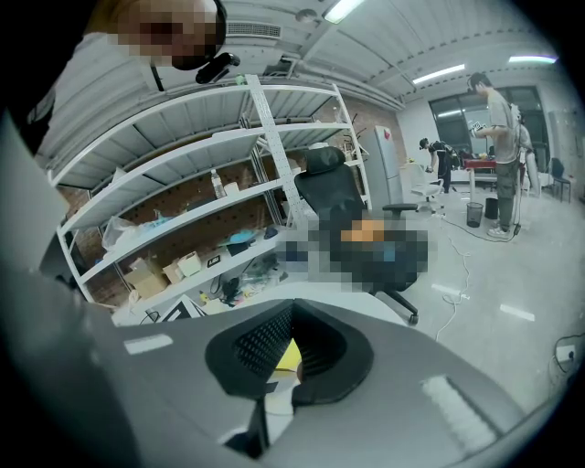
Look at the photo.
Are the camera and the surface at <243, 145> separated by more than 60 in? No
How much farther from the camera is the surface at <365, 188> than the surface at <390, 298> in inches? 21.2 in
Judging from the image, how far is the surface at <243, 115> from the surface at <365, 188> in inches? 60.9 in
